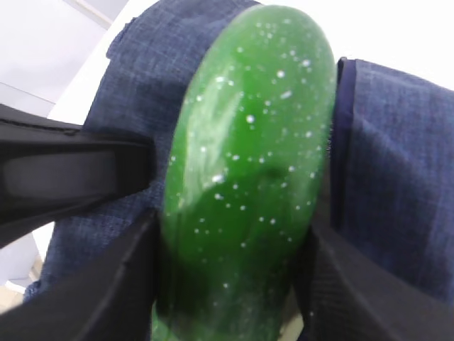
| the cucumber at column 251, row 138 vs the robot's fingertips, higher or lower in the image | higher |
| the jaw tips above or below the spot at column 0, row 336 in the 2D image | above |
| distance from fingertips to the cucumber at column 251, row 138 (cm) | 5 |
